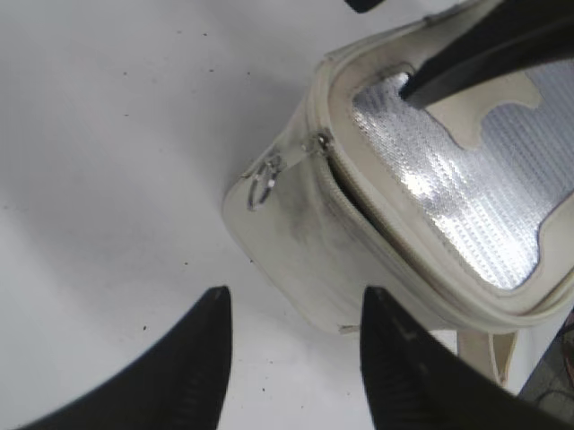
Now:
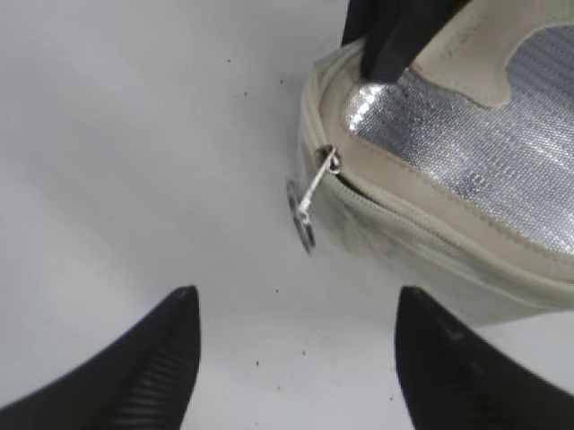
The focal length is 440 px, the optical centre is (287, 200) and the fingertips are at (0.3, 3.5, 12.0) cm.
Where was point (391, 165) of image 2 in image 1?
[379, 165]
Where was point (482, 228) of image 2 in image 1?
[437, 246]
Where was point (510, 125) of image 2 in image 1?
[472, 168]
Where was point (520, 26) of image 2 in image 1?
[497, 94]
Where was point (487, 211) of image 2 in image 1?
[444, 232]
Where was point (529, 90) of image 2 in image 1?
[491, 146]
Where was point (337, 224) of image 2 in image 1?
[296, 207]
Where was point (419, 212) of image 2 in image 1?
[392, 215]
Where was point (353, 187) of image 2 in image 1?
[338, 175]
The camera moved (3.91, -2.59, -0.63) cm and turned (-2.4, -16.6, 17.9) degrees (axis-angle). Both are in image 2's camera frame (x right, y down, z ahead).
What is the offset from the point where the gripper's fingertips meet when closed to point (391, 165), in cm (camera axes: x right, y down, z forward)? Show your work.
Same point in image 1: (379, 165)
Lens distortion: small
Without the rotation = (379, 165) rotated by (2.4, 16.6, -17.9) degrees = (503, 91)
Shift in x = 503 − 391 = 112 px
Pixels from centre = 503 − 287 = 216 px
Depth = (focal length × move right − pixels from centre × move ahead) / shift = (440 × 3.91 − 216 × (-0.63)) / 112 = (1720.4 − (-136.08)) / 112 = 1856.48 / 112 = 16.6 cm
Right of the camera = (x − centre x) × depth / focal length = (391 − 287) × 16.6 / 440 = 3.9 cm
Down from the camera = (y − centre y) × depth / focal length = (165 − 200) × 16.6 / 440 = -1.3 cm
Offset = (right, down, depth) − fingertips = (3.9, -1.3, 16.6) − (0.3, 3.5, 12.0) = (3.6, -4.8, 4.6) cm
Between the fingers? no
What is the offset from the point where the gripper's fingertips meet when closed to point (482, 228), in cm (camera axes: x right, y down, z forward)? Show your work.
Same point in image 1: (437, 246)
Lens distortion: small
Without the rotation = (437, 246) rotated by (2.4, 16.6, -17.9) degrees = (603, 155)
Shift in x = 603 − 482 = 121 px
Pixels from centre = 603 − 287 = 316 px
Depth = (focal length × move right − pixels from centre × move ahead) / shift = (440 × 3.91 − 316 × (-0.63)) / 121 = (1720.4 − (-199.08)) / 121 = 1919.48 / 121 = 15.9 cm
Right of the camera = (x − centre x) × depth / focal length = (482 − 287) × 15.9 / 440 = 7.0 cm
Down from the camera = (y − centre y) × depth / focal length = (228 − 200) × 15.9 / 440 = 1.0 cm
Offset = (right, down, depth) − fingertips = (7.0, 1.0, 15.9) − (0.3, 3.5, 12.0) = (6.7, -2.5, 3.9) cm
Between the fingers? no
